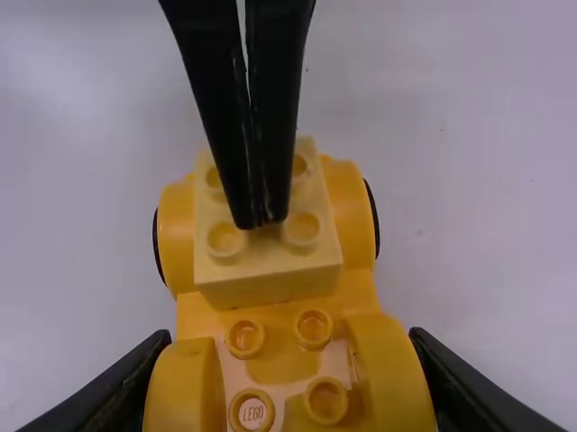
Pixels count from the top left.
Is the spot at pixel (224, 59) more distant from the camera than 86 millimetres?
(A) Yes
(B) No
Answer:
B
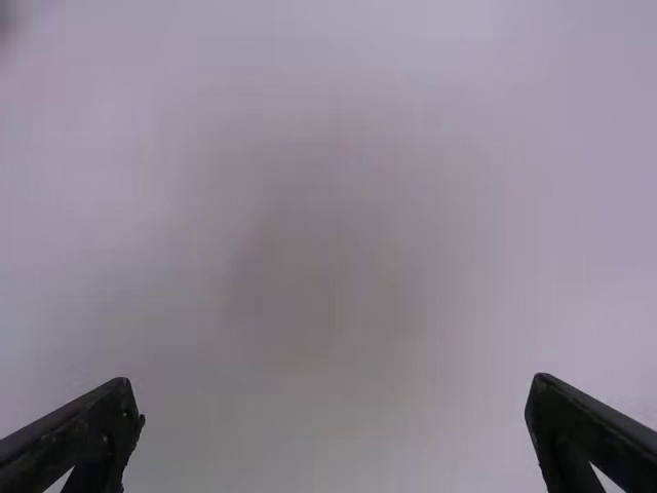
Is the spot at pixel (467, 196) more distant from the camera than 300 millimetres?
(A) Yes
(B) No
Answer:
B
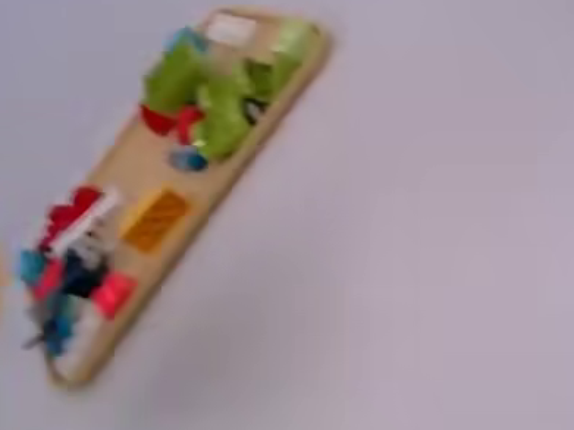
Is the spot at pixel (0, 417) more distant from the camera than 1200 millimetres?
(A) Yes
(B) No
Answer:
B
